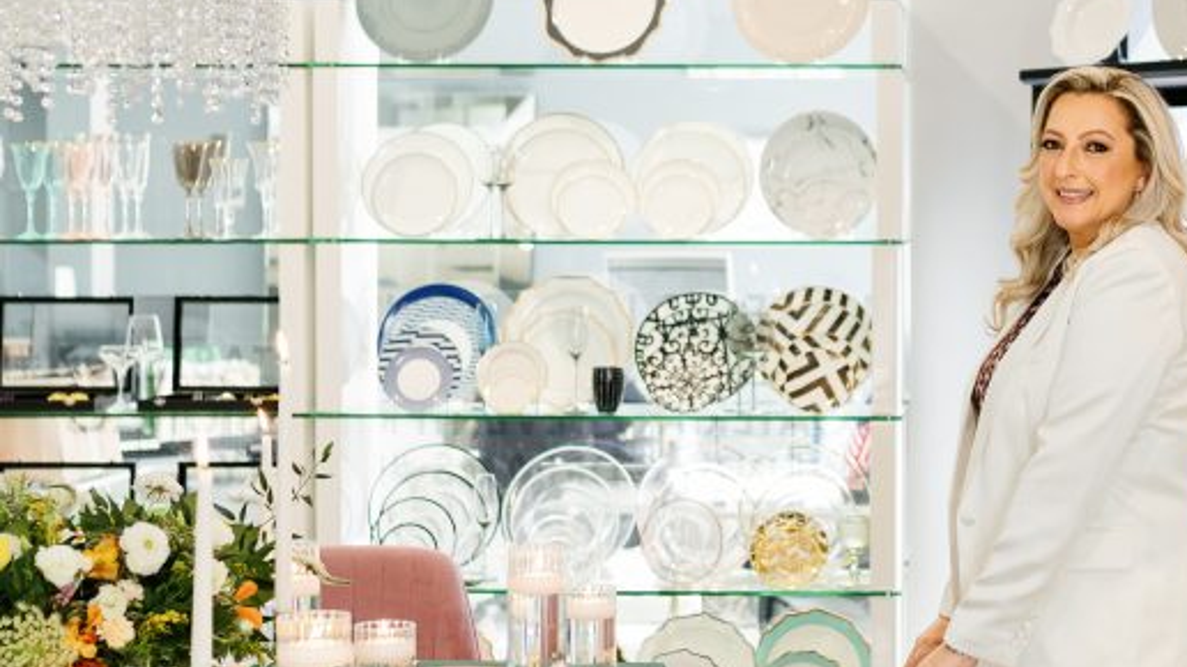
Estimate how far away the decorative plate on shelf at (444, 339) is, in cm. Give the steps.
Opposite edges: (436, 282), (436, 411)
True size: about 30.3 cm
Apparent size = 411 - 282 = 129 px
Focal length: about 2180 px
Distance = focal length * true size / apparent size = 2180 * 30.3 / 129 = 512.0 cm
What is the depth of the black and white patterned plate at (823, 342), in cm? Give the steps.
Opposite edges: (815, 286), (815, 414)
True size: about 29.5 cm
Apparent size = 414 - 286 = 128 px
Distance = focal length * true size / apparent size = 2180 * 29.5 / 128 = 502.4 cm
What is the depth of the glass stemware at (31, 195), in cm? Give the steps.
Opposite edges: (31, 141), (31, 238)
True size: about 23.3 cm
Apparent size = 238 - 141 = 97 px
Distance = focal length * true size / apparent size = 2180 * 23.3 / 97 = 523.6 cm
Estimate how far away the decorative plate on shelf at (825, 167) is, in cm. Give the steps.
Opposite edges: (818, 111), (818, 239)
True size: about 30.0 cm
Apparent size = 239 - 111 = 128 px
Distance = focal length * true size / apparent size = 2180 * 30.0 / 128 = 510.9 cm
